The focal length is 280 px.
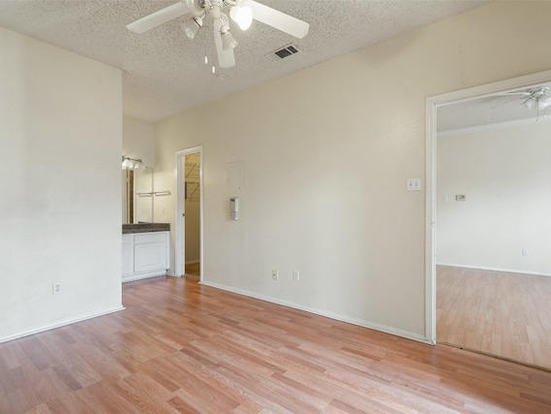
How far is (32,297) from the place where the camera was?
2.75 m

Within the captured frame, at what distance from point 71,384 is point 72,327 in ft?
3.85

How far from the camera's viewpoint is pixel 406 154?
263 cm

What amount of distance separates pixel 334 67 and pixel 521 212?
458cm

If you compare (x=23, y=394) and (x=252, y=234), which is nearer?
(x=23, y=394)

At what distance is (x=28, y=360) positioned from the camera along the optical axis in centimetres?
225

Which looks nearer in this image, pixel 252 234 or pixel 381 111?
pixel 381 111

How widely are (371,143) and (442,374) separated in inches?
79.5

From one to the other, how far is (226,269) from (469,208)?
486 cm

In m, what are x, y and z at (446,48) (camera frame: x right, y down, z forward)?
(1.48, -1.36, 2.41)

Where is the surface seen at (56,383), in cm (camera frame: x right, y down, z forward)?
(-148, 119, 194)

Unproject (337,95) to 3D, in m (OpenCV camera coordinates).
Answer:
(0.67, -1.20, 3.05)

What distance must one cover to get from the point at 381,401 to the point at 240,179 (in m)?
2.99

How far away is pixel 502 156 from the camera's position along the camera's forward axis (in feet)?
17.2

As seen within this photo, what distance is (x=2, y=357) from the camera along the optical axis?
2.30 meters

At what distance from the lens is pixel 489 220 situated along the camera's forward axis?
5352 mm

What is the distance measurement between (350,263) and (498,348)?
1.38m

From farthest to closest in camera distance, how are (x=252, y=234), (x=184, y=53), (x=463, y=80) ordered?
(x=252, y=234) > (x=184, y=53) > (x=463, y=80)

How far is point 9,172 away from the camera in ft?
8.64

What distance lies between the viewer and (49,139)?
2.89 m

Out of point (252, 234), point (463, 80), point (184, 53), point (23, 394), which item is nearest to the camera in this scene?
point (23, 394)

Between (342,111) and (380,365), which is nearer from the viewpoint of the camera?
(380,365)

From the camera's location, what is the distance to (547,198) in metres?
4.85
